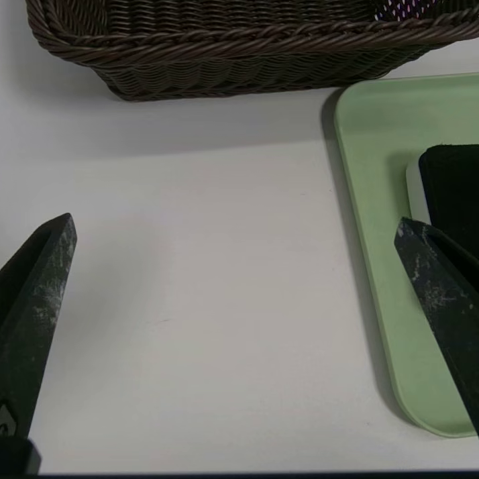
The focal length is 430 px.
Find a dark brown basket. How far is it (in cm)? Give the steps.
Pixel: (168, 47)
Edges: (46, 48), (433, 48)
Apparent size = 433 - 46 = 387 px
Physical size ≈ 24.3 cm
Distance = focal length * physical size / apparent size = 430 * 24.3 / 387 = 27.0 cm
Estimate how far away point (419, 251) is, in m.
0.110
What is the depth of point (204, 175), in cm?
33.4
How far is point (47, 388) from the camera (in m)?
0.285
